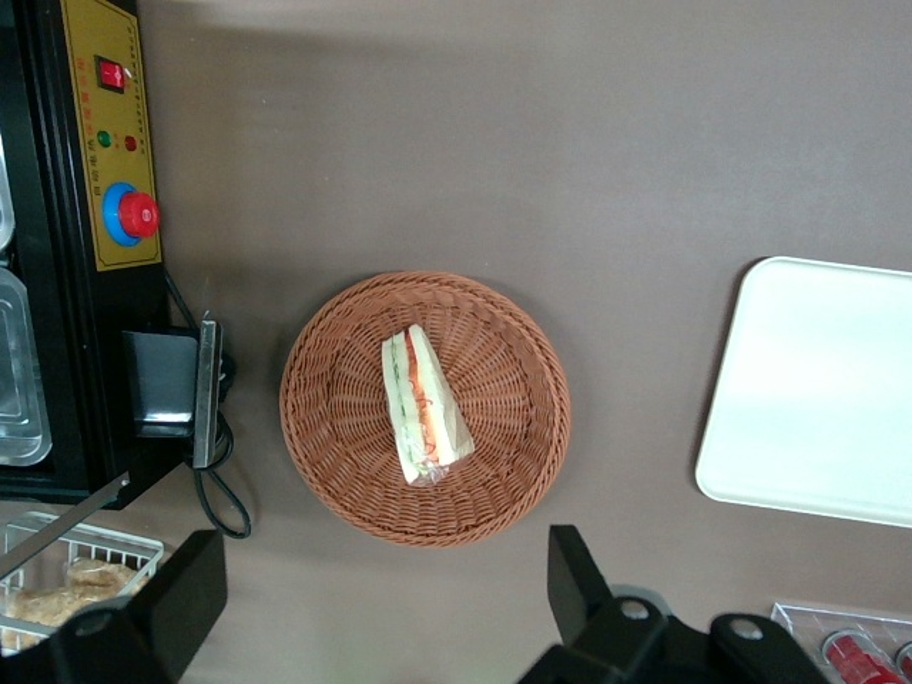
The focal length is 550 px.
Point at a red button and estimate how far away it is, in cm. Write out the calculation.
Position in the image: (137, 210)
Edge pixels: (138, 193), (138, 237)
Apparent size = 237 - 193 = 44 px
Physical size: about 4.0 cm
Depth = focal length * physical size / apparent size = 550 * 4.0 / 44 = 50.0 cm
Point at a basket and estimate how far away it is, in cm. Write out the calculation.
Position in the image: (502, 366)
Edge pixels: (281, 409), (569, 409)
Apparent size = 569 - 281 = 288 px
Physical size: about 28.8 cm
Depth = focal length * physical size / apparent size = 550 * 28.8 / 288 = 55.0 cm
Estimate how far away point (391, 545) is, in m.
0.655
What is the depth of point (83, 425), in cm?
49.5
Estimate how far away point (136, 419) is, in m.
0.554
